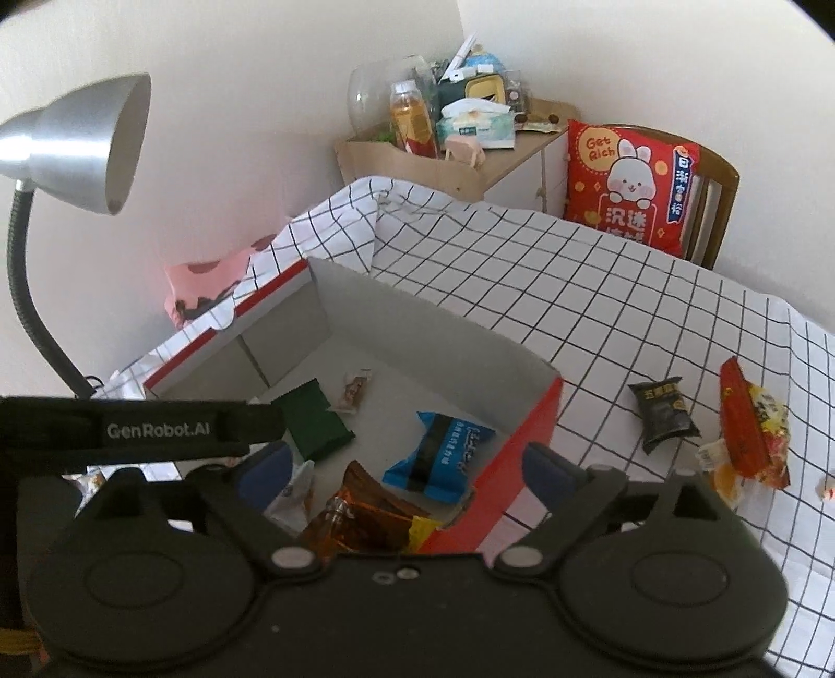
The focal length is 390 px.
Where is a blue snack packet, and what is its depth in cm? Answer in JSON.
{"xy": [433, 469], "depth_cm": 27.5}
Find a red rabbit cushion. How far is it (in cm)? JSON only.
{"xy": [630, 182], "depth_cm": 77.2}
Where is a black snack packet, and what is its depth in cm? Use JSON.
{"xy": [662, 408], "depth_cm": 27.4}
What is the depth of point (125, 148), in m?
0.24
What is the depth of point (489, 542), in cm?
26.3
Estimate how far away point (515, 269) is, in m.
0.47
